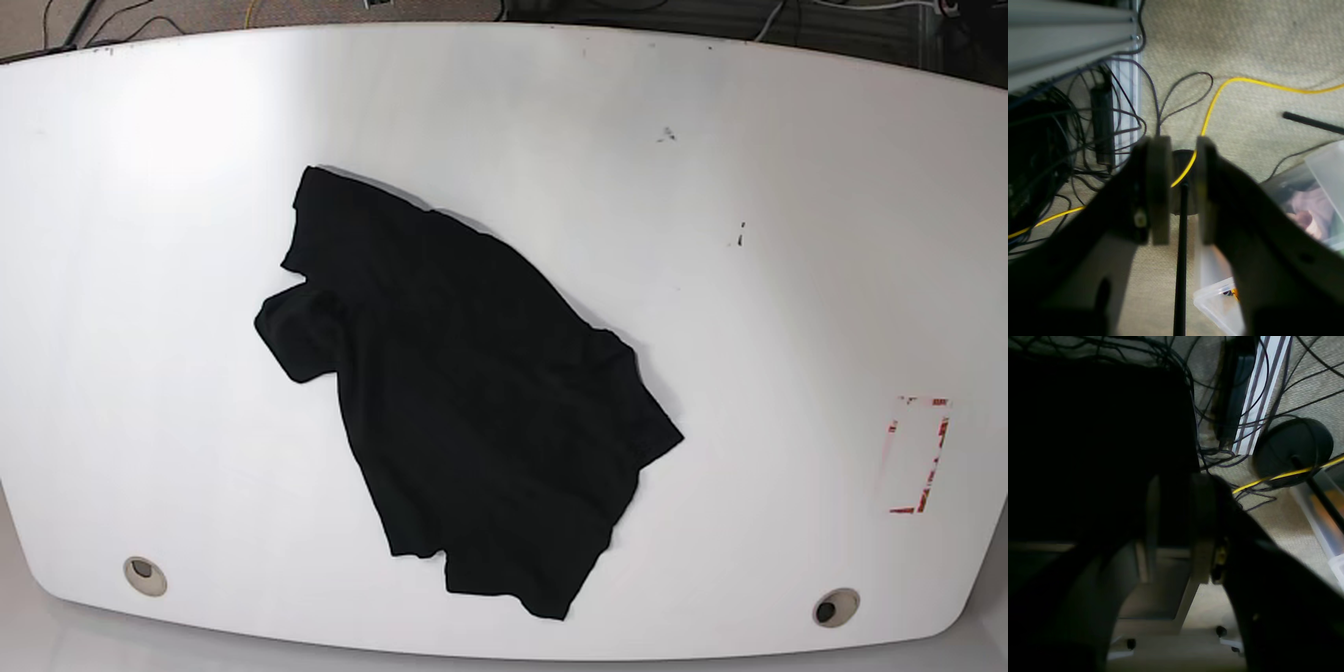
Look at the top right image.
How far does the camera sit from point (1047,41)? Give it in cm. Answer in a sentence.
The estimated depth of point (1047,41) from the camera is 23.4 centimeters.

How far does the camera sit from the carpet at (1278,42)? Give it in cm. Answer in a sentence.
The estimated depth of the carpet at (1278,42) from the camera is 57.7 centimeters.

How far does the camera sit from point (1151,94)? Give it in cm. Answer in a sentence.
The estimated depth of point (1151,94) from the camera is 65.7 centimeters.

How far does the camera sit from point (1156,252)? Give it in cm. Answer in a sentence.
The estimated depth of point (1156,252) from the camera is 96.3 centimeters.

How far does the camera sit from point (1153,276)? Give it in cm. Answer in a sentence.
The estimated depth of point (1153,276) from the camera is 102.8 centimeters.

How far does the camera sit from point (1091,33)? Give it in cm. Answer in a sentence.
The estimated depth of point (1091,33) from the camera is 32.4 centimeters.

